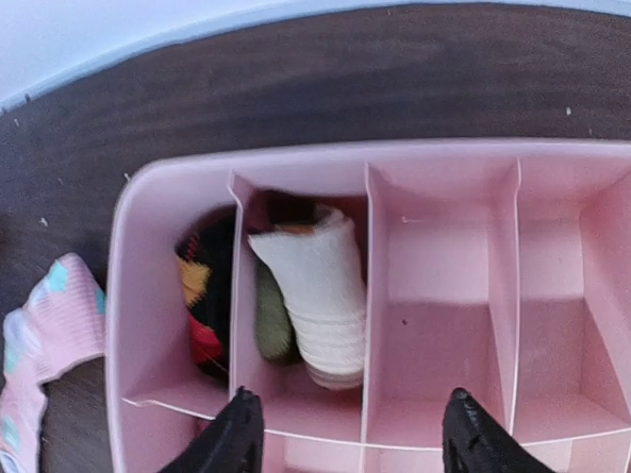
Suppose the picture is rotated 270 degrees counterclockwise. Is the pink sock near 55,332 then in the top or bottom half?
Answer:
Top
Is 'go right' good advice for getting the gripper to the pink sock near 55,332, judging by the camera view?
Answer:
No
